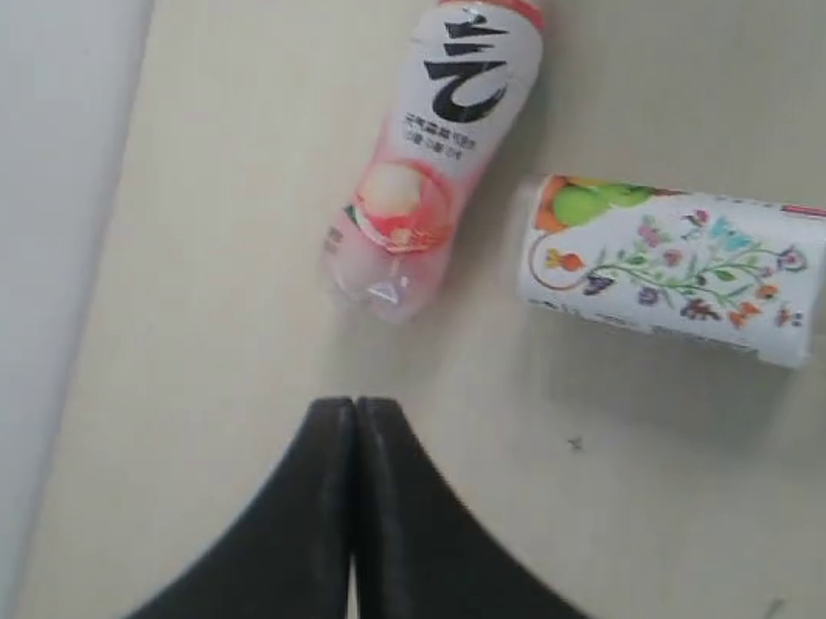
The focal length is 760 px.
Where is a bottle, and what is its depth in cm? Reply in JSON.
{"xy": [472, 64], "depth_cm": 35.9}
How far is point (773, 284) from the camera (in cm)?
28.5
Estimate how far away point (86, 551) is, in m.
0.569
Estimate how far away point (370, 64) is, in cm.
46.4
